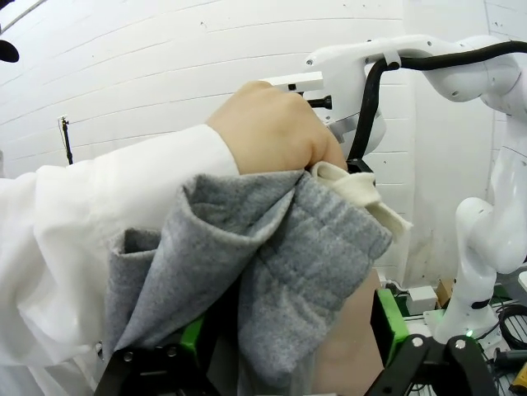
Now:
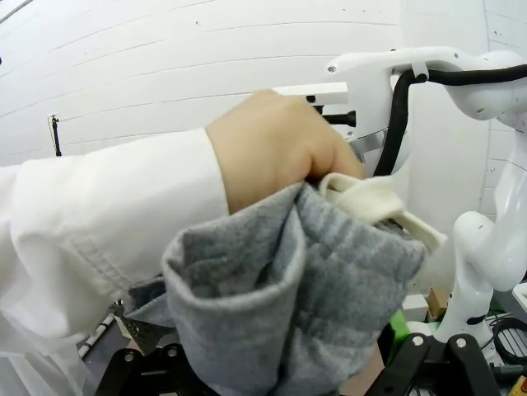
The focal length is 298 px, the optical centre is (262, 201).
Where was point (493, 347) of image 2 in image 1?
[499, 333]
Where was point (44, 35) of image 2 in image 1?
[50, 39]
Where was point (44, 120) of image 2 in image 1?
[53, 123]
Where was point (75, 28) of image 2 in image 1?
[81, 32]
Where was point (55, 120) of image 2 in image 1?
[65, 123]
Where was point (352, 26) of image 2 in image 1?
[353, 22]
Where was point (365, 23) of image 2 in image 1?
[366, 19]
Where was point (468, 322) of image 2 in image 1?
[473, 306]
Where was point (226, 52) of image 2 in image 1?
[230, 51]
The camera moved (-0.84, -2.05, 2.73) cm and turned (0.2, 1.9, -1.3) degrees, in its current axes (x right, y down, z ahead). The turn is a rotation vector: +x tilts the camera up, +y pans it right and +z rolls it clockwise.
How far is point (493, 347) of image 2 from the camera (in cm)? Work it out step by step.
In image 1: (499, 333)
Lens distortion: too large to triangulate
Depth ≈ 58.7 cm
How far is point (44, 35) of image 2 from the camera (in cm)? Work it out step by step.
In image 1: (50, 39)
Lens distortion: too large to triangulate
Depth ≈ 155.4 cm
